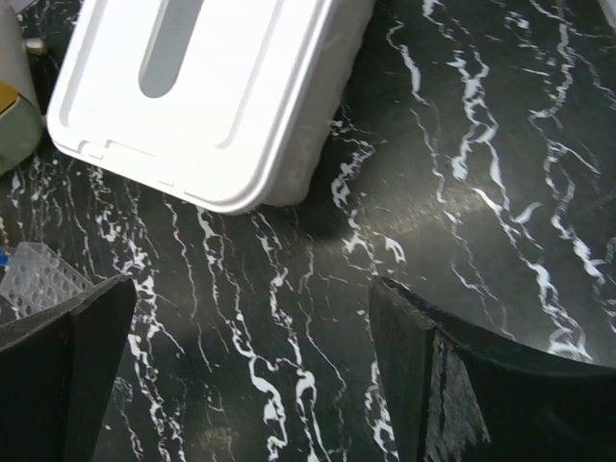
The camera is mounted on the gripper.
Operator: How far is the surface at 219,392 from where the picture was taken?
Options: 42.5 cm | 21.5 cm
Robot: 42.5 cm
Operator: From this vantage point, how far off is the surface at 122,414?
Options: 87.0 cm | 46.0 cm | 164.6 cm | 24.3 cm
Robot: 46.0 cm
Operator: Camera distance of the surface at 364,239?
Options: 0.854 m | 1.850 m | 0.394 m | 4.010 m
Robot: 0.394 m
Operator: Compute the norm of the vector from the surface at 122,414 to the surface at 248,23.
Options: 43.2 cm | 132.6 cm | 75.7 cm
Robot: 43.2 cm
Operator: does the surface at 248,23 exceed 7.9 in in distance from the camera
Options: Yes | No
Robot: Yes
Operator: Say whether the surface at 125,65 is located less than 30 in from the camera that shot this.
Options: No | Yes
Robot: Yes
